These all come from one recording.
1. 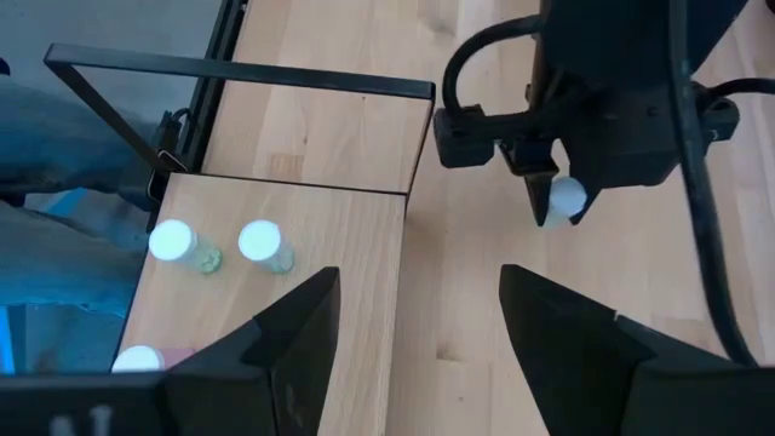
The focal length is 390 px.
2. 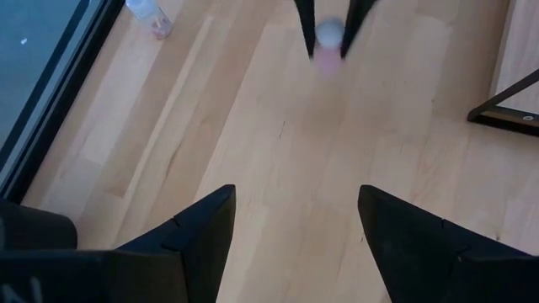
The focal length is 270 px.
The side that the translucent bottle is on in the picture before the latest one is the left.
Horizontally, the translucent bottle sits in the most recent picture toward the left.
